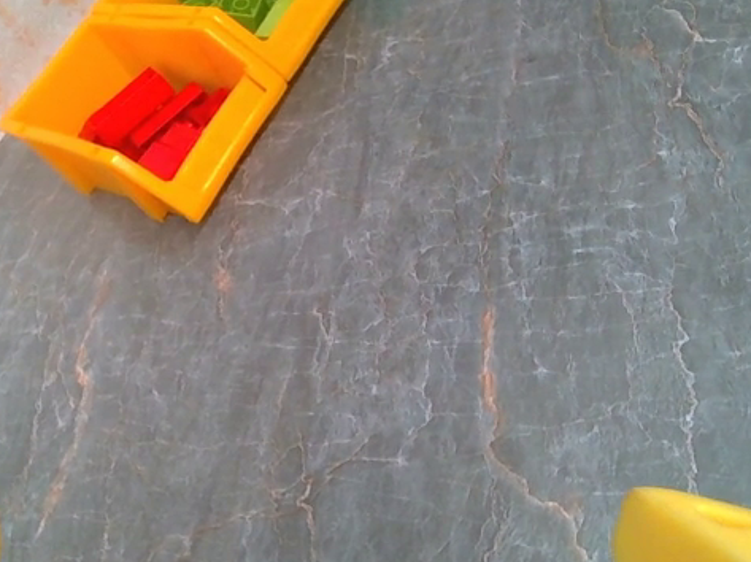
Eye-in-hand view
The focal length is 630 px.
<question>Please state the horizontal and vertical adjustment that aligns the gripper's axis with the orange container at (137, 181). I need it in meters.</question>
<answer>The alignment correction needed for the orange container at (137, 181) in the tool frame is 0.104 meters left and 0.040 meters down.</answer>
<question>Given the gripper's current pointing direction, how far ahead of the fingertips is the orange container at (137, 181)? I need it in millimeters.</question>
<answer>Around 307 millimeters forward.</answer>
